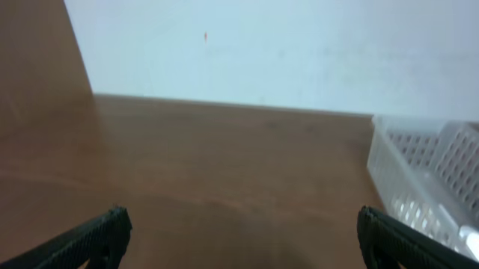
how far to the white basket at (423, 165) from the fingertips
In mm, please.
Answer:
421
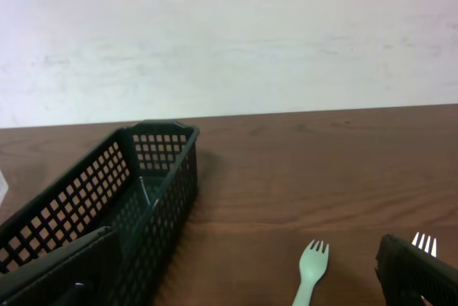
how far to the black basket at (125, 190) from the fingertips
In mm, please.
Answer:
348
